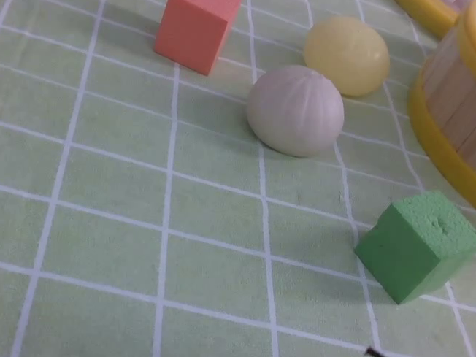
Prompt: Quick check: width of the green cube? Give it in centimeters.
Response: Roughly 5 cm

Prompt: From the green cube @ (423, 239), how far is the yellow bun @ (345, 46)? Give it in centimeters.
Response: Roughly 16 cm

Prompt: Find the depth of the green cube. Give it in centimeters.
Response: Roughly 28 cm

